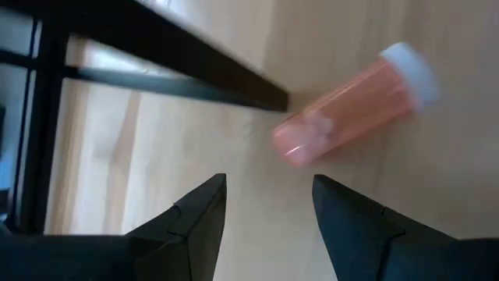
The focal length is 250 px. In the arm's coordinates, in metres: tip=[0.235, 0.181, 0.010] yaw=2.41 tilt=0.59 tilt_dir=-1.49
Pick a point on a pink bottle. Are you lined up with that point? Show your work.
Pink bottle: at (392, 89)
Spot straight below the gripper: (289, 181)
Gap right in the image ≈ 0.048 m
Gap up in the image ≈ 0.041 m
Image right, in the arm's axes = (cos(yaw), sin(yaw)) = (cos(2.41), sin(2.41)) = (-0.744, 0.668)
Image up, in the arm's axes = (-sin(yaw), cos(yaw)) = (-0.668, -0.744)
Move = gap right × image right + gap up × image up = 0.048 × (-0.744, 0.668) + 0.041 × (-0.668, -0.744) = (-0.063, 0.002) m
Goal = tip + move = (0.235, 0.181) + (-0.063, 0.002) = (0.172, 0.183) m
Length of the move = √((-0.063)² + 0.002²) = 0.063 m
Lined up (within 0.02 m)? 0.063 ≥ 0.02, so no
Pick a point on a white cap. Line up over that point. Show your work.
White cap: at (409, 63)
Spot straight below the gripper: (289, 181)
Gap right in the image ≈ 0.054 m
Gap up in the image ≈ 0.052 m
Image right, in the arm's axes = (cos(yaw), sin(yaw)) = (cos(2.41), sin(2.41)) = (-0.744, 0.668)
Image up, in the arm's axes = (-sin(yaw), cos(yaw)) = (-0.668, -0.744)
Move = gap right × image right + gap up × image up = 0.054 × (-0.744, 0.668) + 0.052 × (-0.668, -0.744) = (-0.075, -0.003) m
Goal = tip + move = (0.235, 0.181) + (-0.075, -0.003) = (0.160, 0.178) m
Length of the move = √((-0.075)² + (-0.003)²) = 0.075 m
Lined up already (within 0.02 m)? 0.075 ≥ 0.02, so no
